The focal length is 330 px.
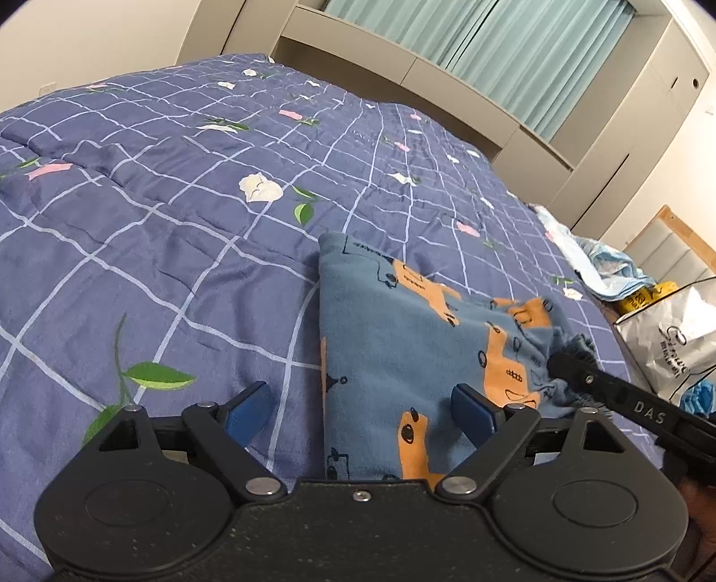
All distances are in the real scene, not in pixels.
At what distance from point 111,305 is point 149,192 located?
4.64 inches

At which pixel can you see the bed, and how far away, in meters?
[156, 232], 0.188 meters

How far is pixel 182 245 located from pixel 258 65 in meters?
0.970

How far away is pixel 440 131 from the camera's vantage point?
1.079 meters

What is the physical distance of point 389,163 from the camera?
54.9 centimetres

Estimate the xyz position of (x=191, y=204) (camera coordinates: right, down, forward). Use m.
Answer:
(-0.129, -0.079, 0.219)

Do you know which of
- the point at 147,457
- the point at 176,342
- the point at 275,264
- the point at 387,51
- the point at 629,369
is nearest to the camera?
the point at 147,457

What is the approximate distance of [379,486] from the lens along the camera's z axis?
0.061 metres

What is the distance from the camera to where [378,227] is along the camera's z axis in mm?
334

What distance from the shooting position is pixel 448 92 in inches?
57.45

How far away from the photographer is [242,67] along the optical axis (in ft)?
2.305

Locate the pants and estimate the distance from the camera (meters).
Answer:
(402, 340), 0.163 meters

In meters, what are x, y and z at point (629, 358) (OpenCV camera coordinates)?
(0.669, 0.122, 0.640)

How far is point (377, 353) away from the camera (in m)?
0.153

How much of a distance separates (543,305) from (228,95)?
55.8 centimetres

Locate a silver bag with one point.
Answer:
[671, 345]

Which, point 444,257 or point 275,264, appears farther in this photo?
point 444,257

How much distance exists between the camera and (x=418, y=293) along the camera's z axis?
0.639 feet

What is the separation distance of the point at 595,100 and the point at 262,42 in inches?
83.47

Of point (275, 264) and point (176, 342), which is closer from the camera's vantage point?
point (176, 342)
